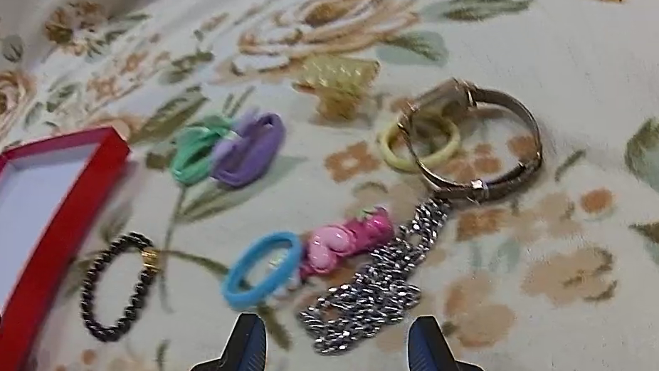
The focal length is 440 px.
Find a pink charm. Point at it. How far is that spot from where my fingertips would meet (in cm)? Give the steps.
Where the fingertips would meet: at (335, 334), depth ~ 12.9 cm
Pink charm: at (332, 243), depth ~ 18.5 cm
Ahead = object depth - fingertip depth = 18.5 - 12.9 = 5.6 cm
Right of the fingertips ~ -0.1 cm
Down from the fingertips ~ -2.4 cm
Straight-line distance = sqrt(ahead**2 + right**2 + down**2) = sqrt(5.6**2 + (-0.1)**2 + (-2.4)**2) = 6.1 cm
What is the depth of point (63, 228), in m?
0.256
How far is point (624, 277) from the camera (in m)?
0.129
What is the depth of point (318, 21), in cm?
31.3
